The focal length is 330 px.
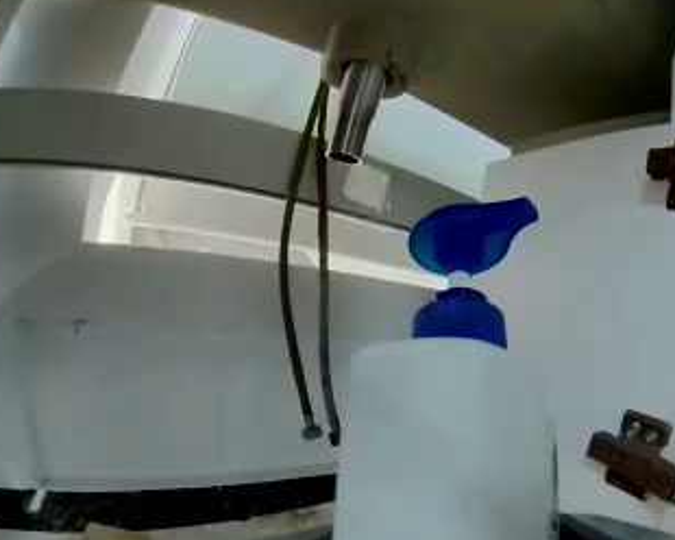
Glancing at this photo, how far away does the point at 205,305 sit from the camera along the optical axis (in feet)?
1.44

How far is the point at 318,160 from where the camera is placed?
1.437ft

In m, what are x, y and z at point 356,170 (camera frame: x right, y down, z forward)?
(0.021, -0.135, 0.467)

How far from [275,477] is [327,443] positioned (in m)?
0.10

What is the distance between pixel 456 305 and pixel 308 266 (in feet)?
1.27

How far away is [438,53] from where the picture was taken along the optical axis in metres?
0.29

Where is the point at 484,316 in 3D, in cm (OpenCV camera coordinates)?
(4.0, 1.2, 8.5)

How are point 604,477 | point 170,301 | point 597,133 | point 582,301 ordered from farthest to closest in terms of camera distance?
point 170,301 → point 597,133 → point 582,301 → point 604,477

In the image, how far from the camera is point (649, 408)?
0.376 feet

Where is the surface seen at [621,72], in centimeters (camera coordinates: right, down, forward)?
(22.4, -19.5, 21.2)

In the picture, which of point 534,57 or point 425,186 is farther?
point 425,186

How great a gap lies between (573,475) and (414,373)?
0.19m

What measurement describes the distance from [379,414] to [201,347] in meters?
0.41

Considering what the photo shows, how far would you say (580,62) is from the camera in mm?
229

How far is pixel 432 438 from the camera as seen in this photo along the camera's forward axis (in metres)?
0.06

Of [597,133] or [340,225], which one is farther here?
[340,225]

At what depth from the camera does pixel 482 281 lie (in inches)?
11.32

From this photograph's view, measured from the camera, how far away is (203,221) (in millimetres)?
462

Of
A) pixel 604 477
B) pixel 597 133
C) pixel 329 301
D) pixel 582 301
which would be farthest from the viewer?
pixel 329 301

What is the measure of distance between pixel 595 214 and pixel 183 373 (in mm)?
476

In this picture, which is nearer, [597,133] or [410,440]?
[410,440]

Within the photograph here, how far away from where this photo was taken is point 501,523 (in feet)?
0.15

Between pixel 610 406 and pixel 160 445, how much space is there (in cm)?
50.9
